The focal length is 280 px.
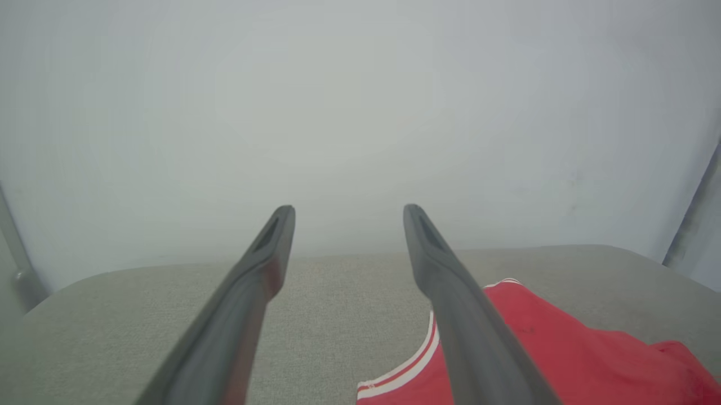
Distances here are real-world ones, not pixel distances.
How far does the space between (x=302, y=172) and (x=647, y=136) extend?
0.97m

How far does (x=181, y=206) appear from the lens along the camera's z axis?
591 millimetres

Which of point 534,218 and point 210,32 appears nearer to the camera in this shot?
point 210,32

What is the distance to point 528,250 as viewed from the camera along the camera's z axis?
0.55 meters

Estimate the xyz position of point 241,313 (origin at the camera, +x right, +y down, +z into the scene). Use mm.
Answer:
(-28, 29, 66)

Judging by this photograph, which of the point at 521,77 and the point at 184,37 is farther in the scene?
the point at 521,77

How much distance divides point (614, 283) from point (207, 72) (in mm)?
817

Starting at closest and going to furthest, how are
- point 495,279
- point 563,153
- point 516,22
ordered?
point 495,279, point 516,22, point 563,153

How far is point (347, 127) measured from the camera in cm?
59.8

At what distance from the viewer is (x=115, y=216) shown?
22.66 inches

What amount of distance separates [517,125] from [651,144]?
18.77 inches

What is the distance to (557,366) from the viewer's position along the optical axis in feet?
0.84

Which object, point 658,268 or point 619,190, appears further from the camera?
point 619,190

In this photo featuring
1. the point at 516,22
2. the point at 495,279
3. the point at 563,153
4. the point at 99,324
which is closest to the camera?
the point at 99,324

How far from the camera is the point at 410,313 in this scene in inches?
13.89

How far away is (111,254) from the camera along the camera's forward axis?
601mm

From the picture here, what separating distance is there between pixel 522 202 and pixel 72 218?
1.07 m

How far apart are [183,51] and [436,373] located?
64.7 centimetres

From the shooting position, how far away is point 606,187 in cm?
77.6

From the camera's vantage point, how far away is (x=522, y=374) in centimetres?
5.0

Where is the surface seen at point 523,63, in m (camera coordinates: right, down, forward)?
(0.378, -0.305, 0.621)

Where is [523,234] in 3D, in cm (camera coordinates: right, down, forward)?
(46.9, 11.3, 77.5)

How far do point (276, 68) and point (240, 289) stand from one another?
560mm
